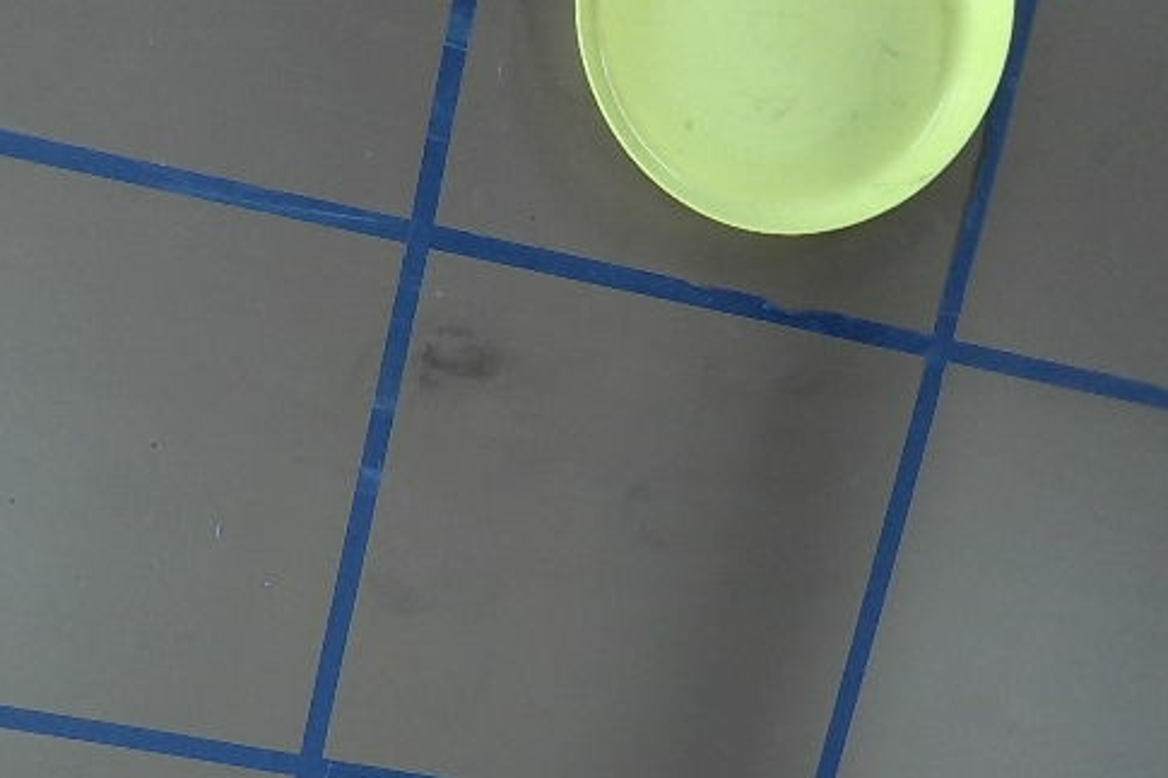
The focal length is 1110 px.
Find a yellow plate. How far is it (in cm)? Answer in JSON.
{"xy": [791, 78], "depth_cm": 46.8}
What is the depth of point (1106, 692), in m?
0.529
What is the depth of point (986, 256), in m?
0.491
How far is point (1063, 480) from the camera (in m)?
0.510
